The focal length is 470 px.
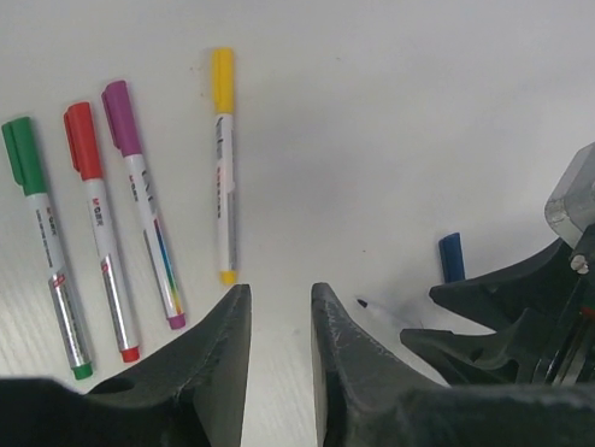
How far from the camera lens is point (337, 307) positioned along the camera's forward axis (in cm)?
12.9

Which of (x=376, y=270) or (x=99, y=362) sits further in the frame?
(x=376, y=270)

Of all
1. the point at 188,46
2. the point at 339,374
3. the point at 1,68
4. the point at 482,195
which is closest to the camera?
the point at 339,374

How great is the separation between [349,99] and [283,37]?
0.192 feet

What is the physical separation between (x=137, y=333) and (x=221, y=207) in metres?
0.084

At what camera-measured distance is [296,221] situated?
0.296m

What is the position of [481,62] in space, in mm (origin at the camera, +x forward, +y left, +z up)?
(348, -139, 122)

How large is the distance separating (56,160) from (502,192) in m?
0.301

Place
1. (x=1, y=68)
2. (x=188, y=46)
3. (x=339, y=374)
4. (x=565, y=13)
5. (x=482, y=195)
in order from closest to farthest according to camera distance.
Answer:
(x=339, y=374)
(x=1, y=68)
(x=188, y=46)
(x=482, y=195)
(x=565, y=13)

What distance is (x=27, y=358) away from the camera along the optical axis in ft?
0.804

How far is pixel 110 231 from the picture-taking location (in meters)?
0.255

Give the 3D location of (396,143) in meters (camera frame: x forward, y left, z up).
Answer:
(0.321, -0.069, 0.055)

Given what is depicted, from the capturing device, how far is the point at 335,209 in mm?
305

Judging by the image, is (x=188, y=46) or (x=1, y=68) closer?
(x=1, y=68)

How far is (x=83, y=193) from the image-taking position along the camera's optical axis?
0.257 m

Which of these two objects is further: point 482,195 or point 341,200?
point 482,195

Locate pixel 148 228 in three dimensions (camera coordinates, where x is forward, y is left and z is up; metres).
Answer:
(0.262, 0.083, -0.003)

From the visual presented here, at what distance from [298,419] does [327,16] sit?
0.856 feet

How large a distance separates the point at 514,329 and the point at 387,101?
0.606 ft

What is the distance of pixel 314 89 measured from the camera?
0.998ft

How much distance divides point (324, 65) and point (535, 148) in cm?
18.3

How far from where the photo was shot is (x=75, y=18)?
261 mm

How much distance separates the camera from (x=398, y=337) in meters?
0.313
